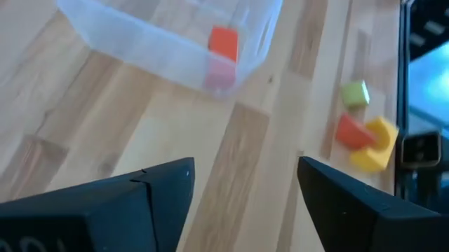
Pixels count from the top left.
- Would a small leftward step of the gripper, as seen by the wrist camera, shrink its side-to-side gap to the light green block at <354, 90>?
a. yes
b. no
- b
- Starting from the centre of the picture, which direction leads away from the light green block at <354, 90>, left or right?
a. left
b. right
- a
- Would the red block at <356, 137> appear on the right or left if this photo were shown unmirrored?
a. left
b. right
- b
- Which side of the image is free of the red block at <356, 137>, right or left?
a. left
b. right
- a
